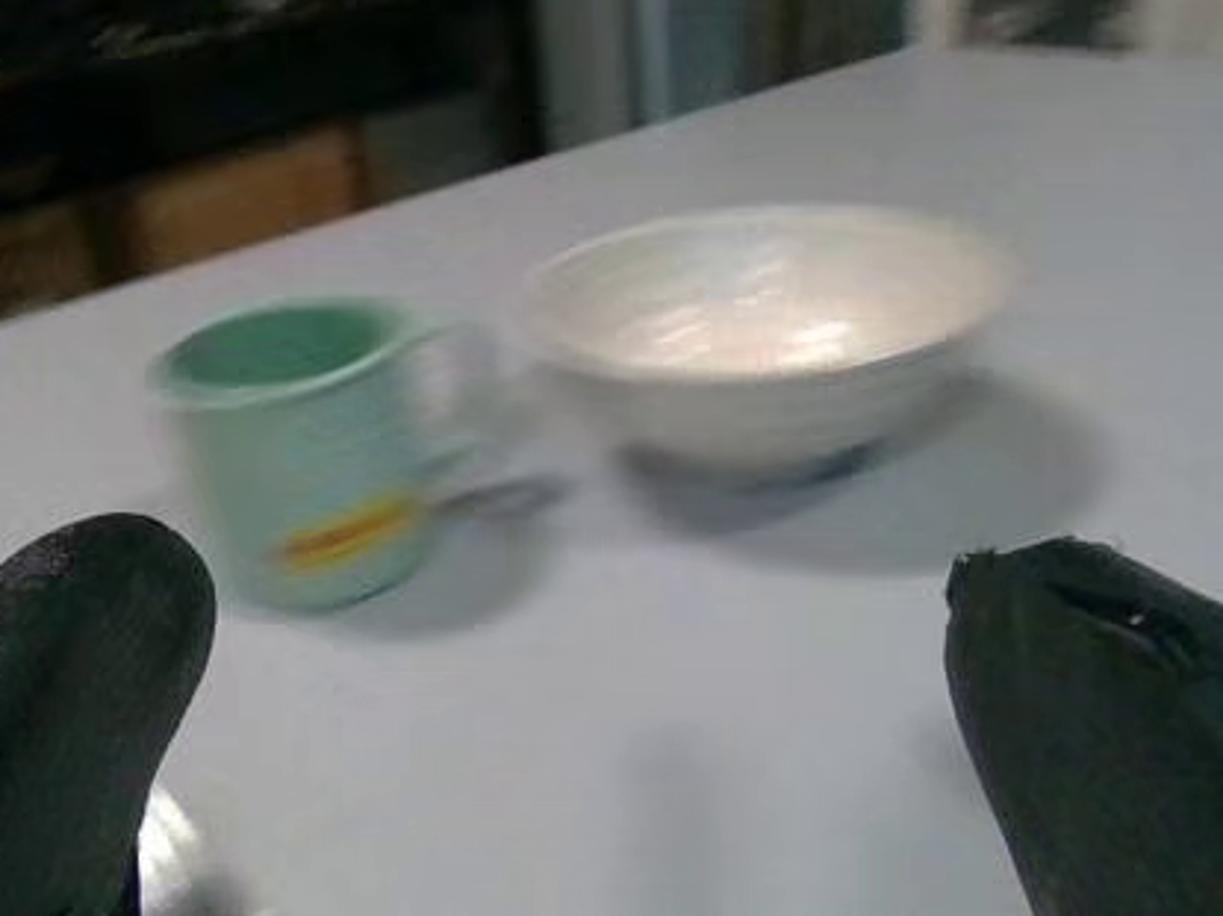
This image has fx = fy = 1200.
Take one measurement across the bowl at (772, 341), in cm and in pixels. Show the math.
Actual size ≈ 13.2 cm
Edges: (534, 341), (971, 341)
Apparent size = 971 − 534 = 437 px
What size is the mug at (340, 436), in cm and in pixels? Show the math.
Actual size ≈ 9.9 cm
Edges: (293, 302), (394, 585)
Apparent size = √((394 − 293)² + (585 − 302)²) = 300 px
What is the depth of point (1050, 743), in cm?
8.5
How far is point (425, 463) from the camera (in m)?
0.372
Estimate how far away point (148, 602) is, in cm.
8.6
